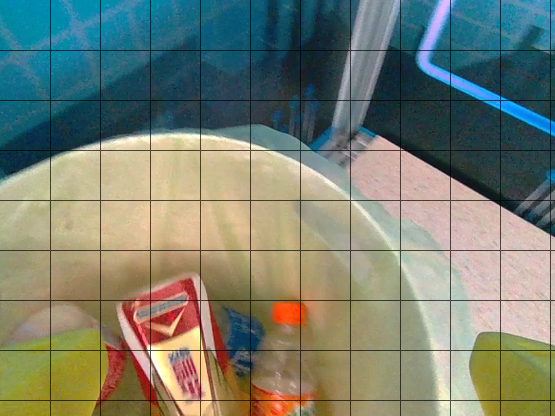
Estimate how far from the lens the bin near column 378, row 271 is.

Approximately 8 in

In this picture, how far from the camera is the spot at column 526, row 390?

Approximately 3 in

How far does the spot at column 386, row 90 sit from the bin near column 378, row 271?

Approximately 19 in

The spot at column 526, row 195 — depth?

Approximately 22 in

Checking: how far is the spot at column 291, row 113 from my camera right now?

Approximately 21 in

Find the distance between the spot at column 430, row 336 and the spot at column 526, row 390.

Approximately 4 in

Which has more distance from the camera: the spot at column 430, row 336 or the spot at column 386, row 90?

The spot at column 386, row 90

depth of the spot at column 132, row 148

Approximately 9 in

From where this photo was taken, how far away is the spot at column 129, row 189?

Approximately 10 in

